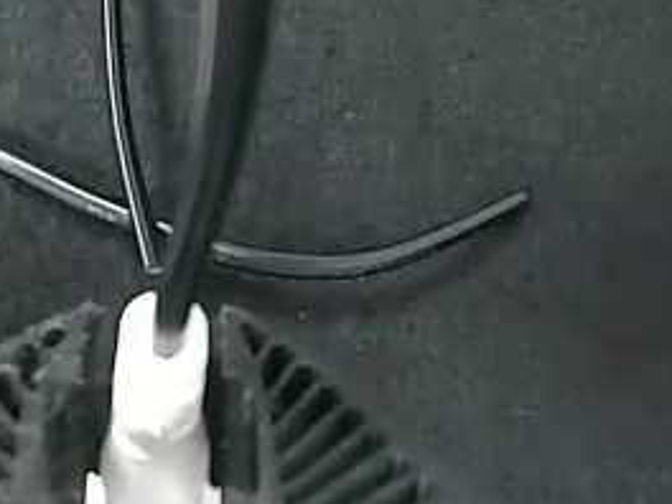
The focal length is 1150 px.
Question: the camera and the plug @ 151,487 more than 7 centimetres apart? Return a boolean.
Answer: True

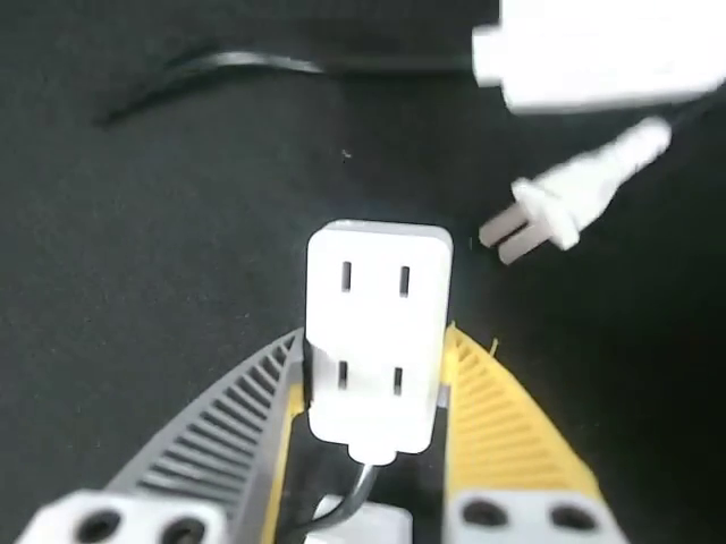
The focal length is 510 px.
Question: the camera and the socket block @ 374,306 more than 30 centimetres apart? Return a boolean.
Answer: False

